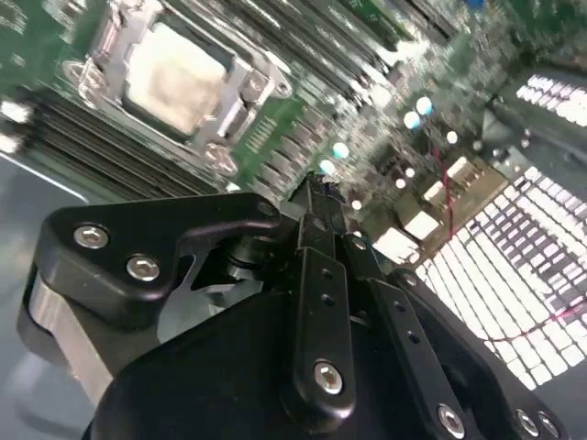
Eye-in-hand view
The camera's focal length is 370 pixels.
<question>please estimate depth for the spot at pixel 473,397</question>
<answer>about 88 mm</answer>
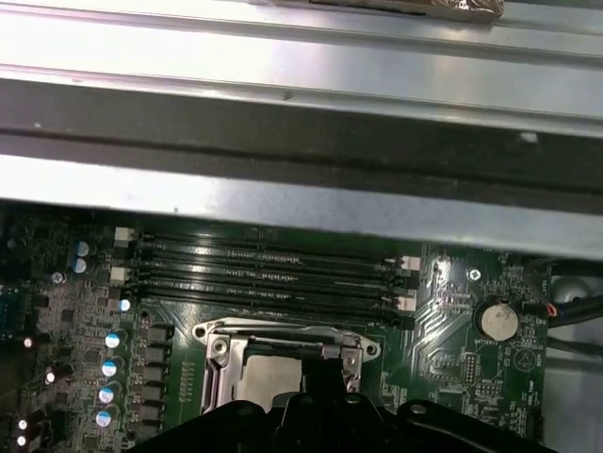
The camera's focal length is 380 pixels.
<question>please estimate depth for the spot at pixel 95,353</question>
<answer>about 203 mm</answer>
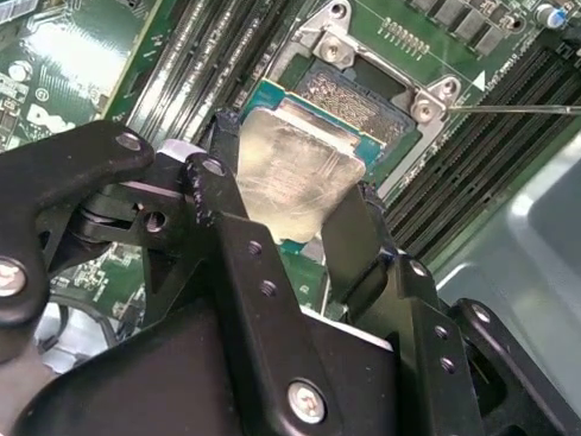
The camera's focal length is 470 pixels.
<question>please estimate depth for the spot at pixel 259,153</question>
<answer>about 141 mm</answer>
